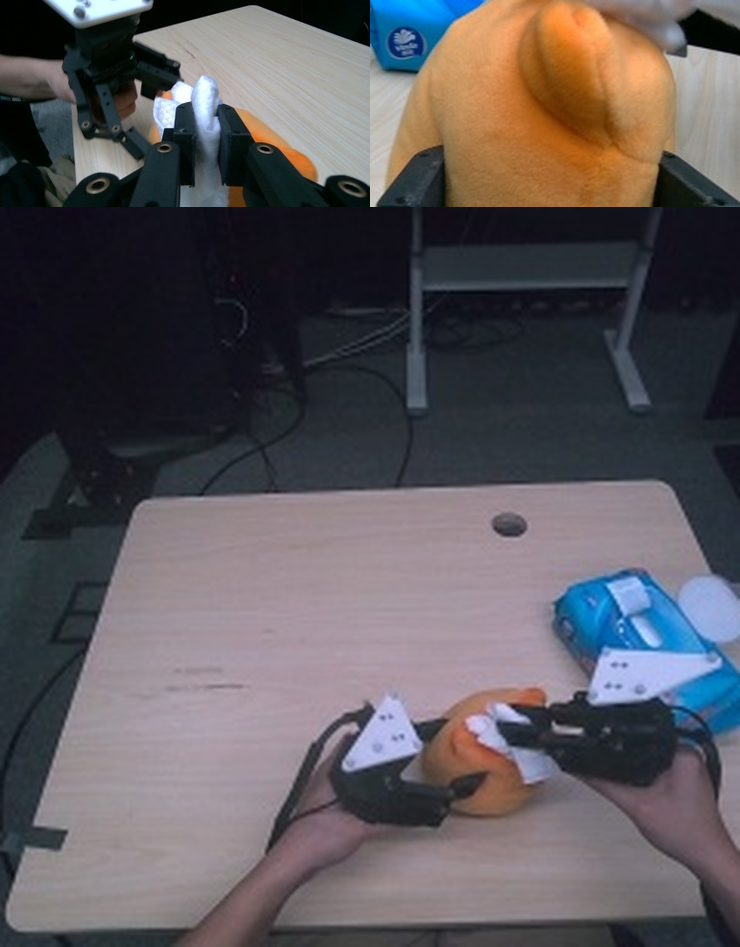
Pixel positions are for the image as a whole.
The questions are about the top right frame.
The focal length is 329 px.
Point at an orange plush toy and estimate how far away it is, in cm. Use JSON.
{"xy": [532, 162], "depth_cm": 7.6}
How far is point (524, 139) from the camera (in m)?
0.076
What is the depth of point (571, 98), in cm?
7.2
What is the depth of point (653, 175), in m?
0.083
